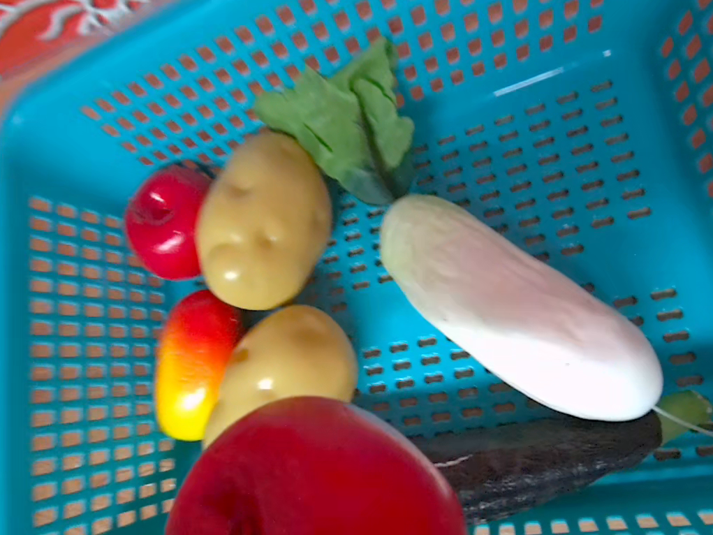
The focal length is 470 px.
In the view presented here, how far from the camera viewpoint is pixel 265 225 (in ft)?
0.753

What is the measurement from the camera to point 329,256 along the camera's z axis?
0.914ft

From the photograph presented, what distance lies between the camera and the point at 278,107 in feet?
0.820

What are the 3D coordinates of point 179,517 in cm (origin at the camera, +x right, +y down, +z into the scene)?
(-3.5, 4.6, 8.7)

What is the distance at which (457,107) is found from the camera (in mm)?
266

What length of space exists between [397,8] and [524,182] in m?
0.101

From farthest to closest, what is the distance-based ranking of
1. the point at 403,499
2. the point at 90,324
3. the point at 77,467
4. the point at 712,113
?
the point at 90,324, the point at 77,467, the point at 712,113, the point at 403,499

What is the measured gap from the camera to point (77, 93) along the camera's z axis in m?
0.235

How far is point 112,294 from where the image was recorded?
0.878 feet

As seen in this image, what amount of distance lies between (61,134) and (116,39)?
0.218 ft

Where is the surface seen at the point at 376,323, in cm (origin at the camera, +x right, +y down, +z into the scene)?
(1.0, 2.9, 26.1)

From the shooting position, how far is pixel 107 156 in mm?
274

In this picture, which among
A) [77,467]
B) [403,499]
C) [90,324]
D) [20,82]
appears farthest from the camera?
[20,82]

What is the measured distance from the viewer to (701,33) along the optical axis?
0.667 feet

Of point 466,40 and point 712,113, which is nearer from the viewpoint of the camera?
point 712,113

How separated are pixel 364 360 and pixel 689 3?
0.204 m

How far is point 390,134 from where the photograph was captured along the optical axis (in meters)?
0.246

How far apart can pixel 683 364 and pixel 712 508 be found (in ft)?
0.178

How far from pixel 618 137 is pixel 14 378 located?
312 mm

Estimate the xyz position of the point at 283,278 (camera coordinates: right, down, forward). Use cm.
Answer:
(-3.8, 0.5, 23.6)

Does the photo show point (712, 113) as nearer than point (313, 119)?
Yes

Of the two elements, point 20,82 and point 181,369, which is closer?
point 181,369

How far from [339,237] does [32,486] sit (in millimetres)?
195
